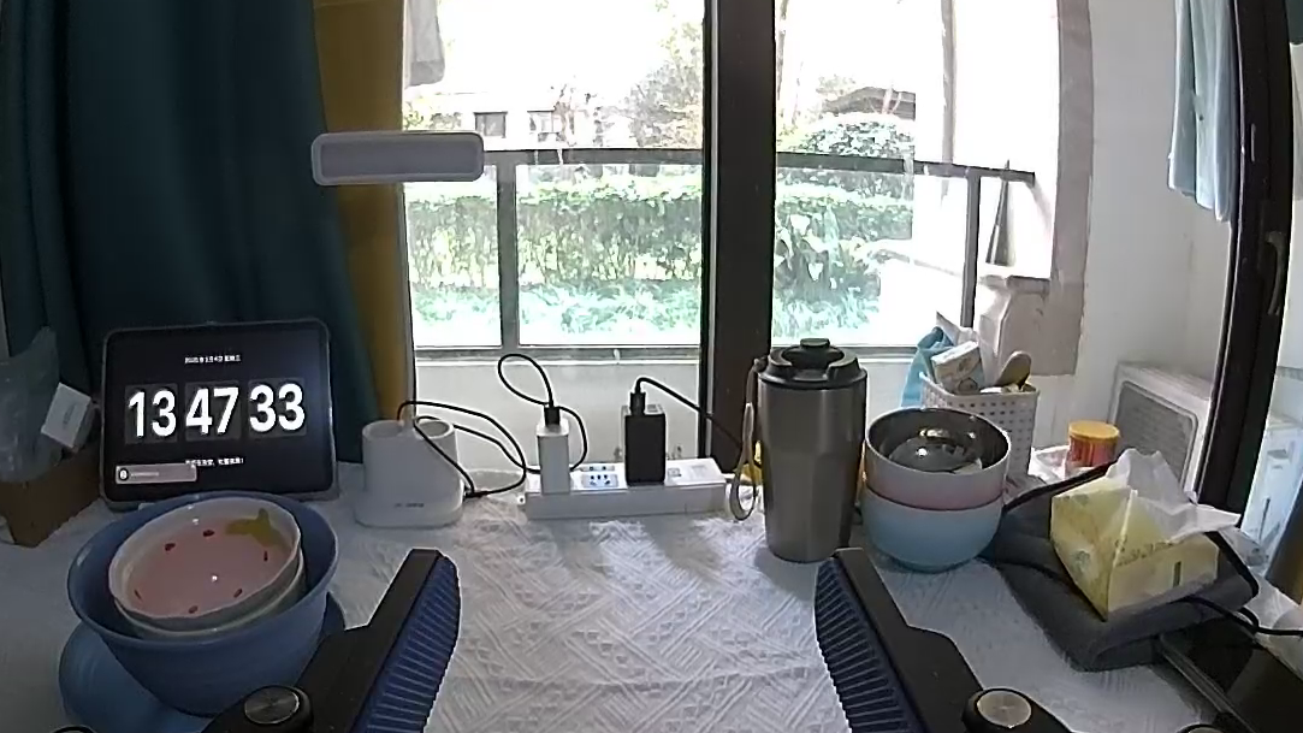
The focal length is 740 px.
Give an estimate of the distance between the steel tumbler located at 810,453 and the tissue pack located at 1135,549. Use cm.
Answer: 25.6
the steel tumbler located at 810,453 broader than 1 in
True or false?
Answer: True.
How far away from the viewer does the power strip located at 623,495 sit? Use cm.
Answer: 66.8
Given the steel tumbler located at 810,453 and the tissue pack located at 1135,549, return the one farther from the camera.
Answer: steel tumbler
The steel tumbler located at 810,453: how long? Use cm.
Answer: 18.1
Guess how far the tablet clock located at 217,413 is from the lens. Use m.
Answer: 0.640
